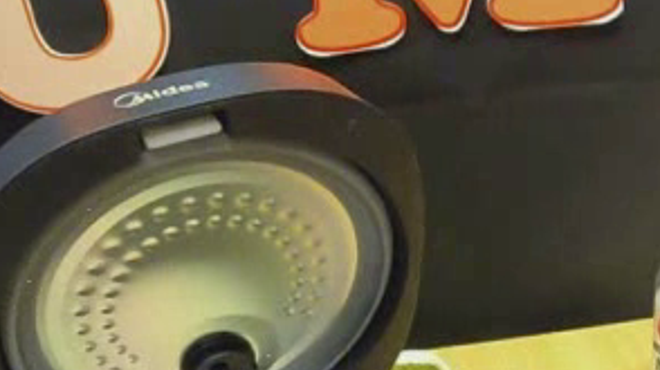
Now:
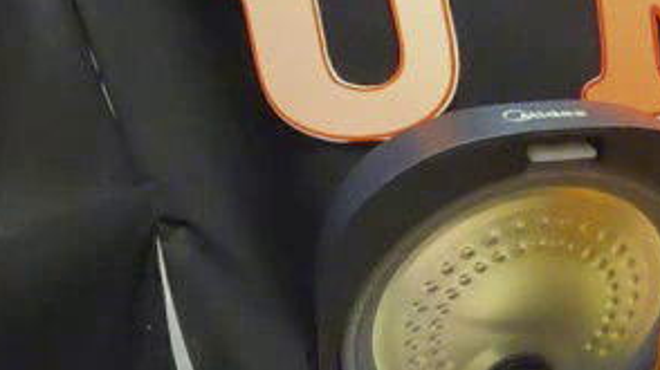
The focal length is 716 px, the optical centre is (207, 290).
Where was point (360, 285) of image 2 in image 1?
[7, 293]
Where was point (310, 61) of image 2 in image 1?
[21, 37]
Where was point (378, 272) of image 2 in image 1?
[21, 278]
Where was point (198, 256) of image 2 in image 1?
out of view
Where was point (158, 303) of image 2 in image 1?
out of view
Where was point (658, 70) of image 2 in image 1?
out of view
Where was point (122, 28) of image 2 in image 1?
out of view
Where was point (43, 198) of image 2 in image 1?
out of view
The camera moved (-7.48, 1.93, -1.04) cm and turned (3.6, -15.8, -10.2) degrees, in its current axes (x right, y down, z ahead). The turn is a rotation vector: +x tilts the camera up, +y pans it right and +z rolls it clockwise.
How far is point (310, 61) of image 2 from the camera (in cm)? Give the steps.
Same point in image 1: (21, 37)
Lens distortion: too large to triangulate
Depth: about 87.6 cm
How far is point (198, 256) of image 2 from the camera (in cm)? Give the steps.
Same point in image 1: out of view, so can't triangulate
Depth: about 111.0 cm
